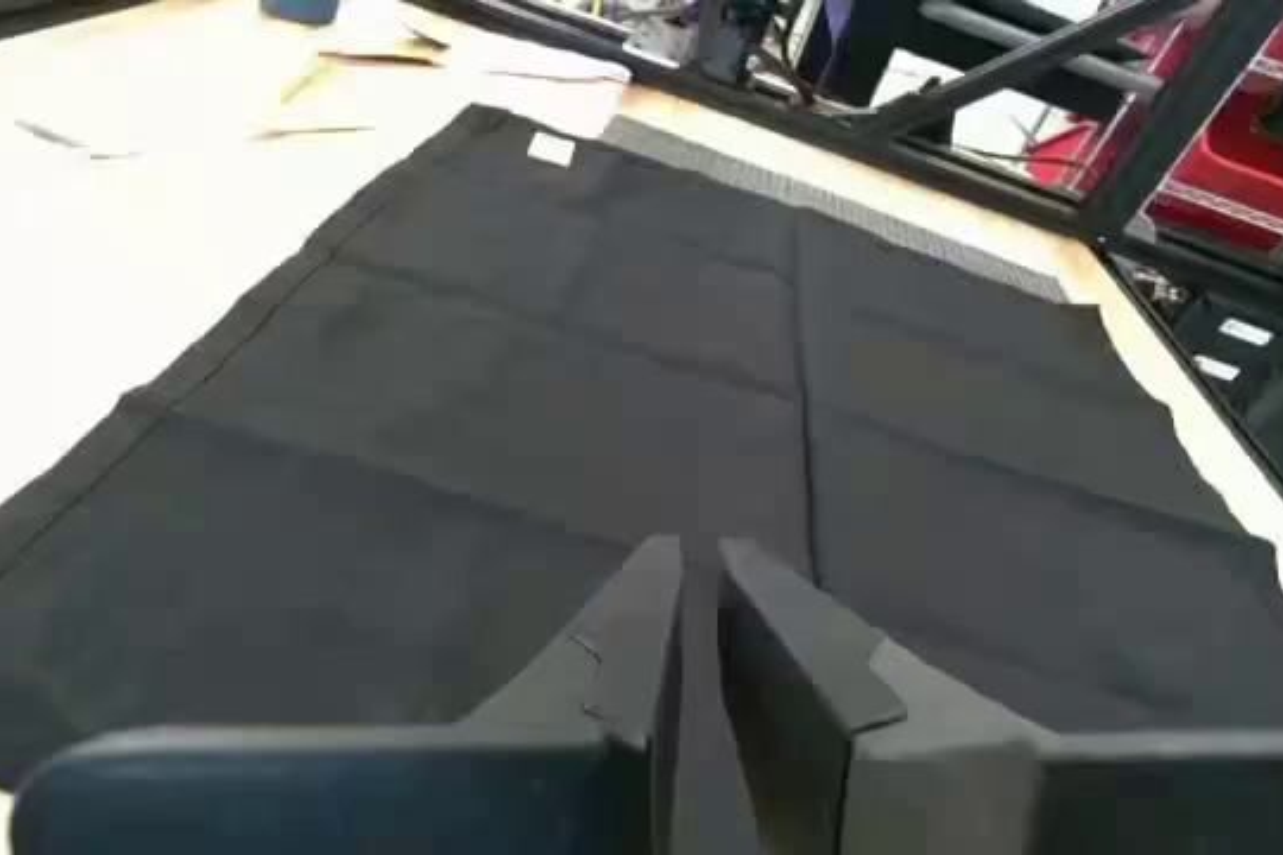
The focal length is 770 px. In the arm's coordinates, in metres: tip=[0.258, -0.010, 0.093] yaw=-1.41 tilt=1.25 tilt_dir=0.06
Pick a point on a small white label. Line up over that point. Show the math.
Small white label: pixel (552, 150)
Spot straight below the gripper: (548, 851)
Offset right in the picture ≈ -0.033 m
Offset up in the picture ≈ 0.388 m
Picture right, in the arm's axes = (cos(yaw), sin(yaw)) = (cos(-1.41), sin(-1.41)) = (0.160, -0.987)
Picture up, in the arm's axes = (-sin(yaw), cos(yaw)) = (0.987, 0.160)
Move = offset right × picture right + offset up × picture up = -0.033 × (0.160, -0.987) + 0.388 × (0.987, 0.160) = (0.378, 0.095) m
Goal = tip + move = (0.258, -0.010) + (0.378, 0.095) = (0.636, 0.085) m
Distance to move = √(0.378² + 0.095²) = 0.390 m
Lined up to begin with (within 0.02 m)? 0.390 ≥ 0.02, so no
